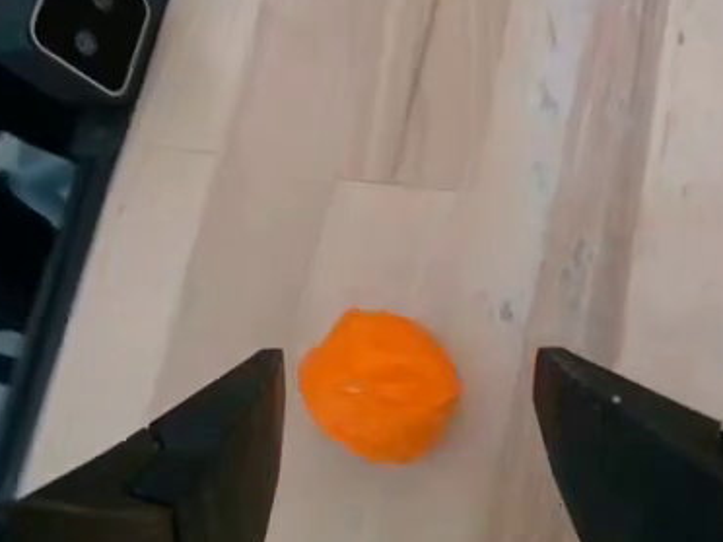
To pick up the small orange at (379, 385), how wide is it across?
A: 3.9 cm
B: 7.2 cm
A: 3.9 cm
